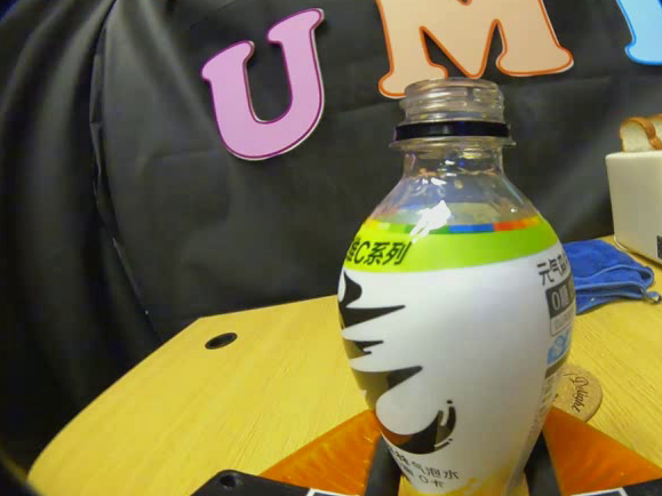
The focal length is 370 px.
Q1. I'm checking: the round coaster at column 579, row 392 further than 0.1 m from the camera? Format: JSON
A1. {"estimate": true}

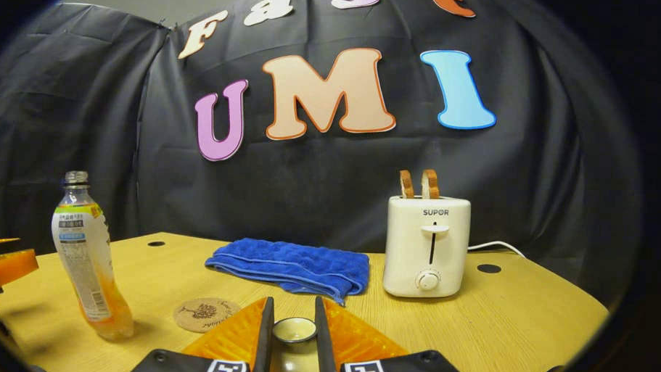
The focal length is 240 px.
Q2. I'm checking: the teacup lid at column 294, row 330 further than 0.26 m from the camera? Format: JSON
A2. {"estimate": false}

